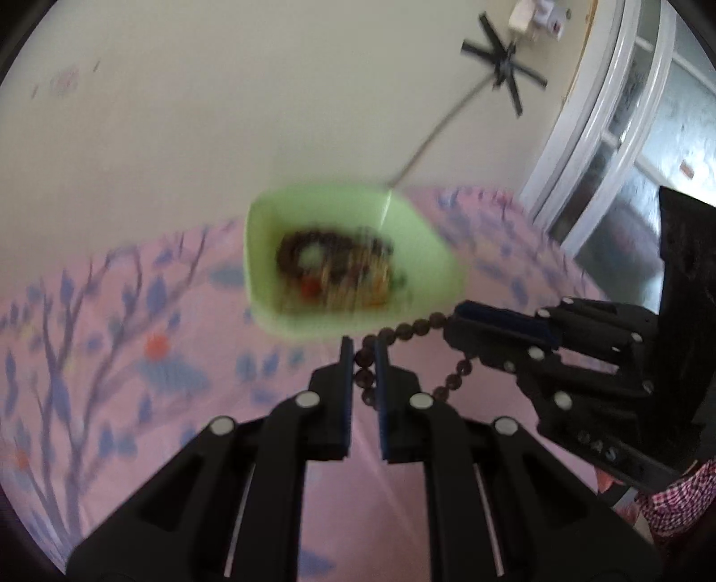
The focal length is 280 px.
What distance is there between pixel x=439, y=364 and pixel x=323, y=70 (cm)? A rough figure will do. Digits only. 29
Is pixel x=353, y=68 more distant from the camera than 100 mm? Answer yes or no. Yes
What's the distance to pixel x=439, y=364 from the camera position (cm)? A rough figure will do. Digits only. 22
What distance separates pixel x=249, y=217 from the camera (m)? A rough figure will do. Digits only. 0.23
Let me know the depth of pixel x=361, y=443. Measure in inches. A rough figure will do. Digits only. 7
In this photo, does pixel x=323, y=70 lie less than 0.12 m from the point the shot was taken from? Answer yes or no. No
